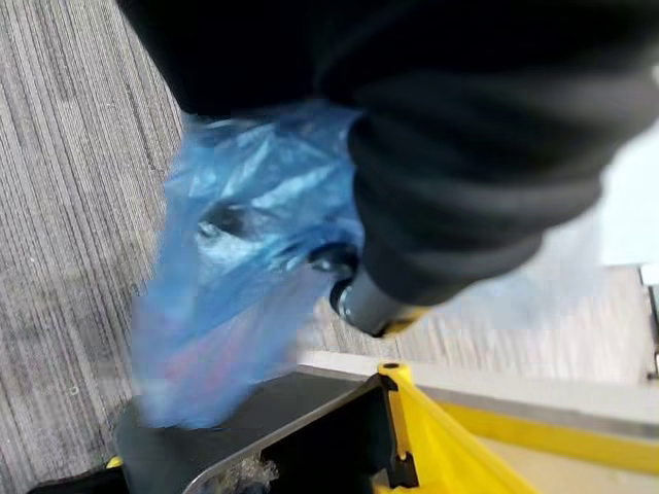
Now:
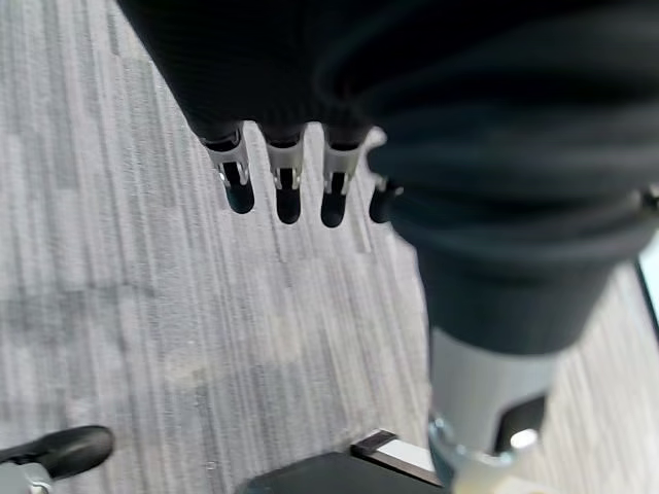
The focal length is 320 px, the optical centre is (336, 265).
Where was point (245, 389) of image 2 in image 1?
[111, 310]
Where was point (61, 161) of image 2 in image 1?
out of view
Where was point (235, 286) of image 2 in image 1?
[86, 195]
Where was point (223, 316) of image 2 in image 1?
[74, 229]
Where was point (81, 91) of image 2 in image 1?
out of view
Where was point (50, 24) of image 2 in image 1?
out of view
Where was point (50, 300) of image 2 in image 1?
out of view
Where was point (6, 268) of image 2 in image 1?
out of view
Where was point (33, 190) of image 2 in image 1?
out of view
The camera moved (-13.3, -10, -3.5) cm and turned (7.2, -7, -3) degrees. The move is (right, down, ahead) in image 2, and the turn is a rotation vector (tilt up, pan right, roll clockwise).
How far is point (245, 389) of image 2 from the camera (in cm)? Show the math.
Same point in image 1: (111, 310)
Lens distortion: small
With the camera's turn undone = (111, 310) rotated by (-7.2, 7, 3) degrees = (158, 337)
Shift in x = 158 - 245 = -87 px
Pixels from centre = 158 - 336 = -178 px
Depth = (focal length * move right - pixels from centre * move ahead) / shift = (320 * (-13.3) - (-178) * (-3.5)) / (-87) = (-4256 - 623) / (-87) = -4879 / (-87) = 56.1 cm
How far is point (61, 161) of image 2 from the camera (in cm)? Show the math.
Same point in image 1: out of view, so can't triangulate
Depth ~ 50.6 cm
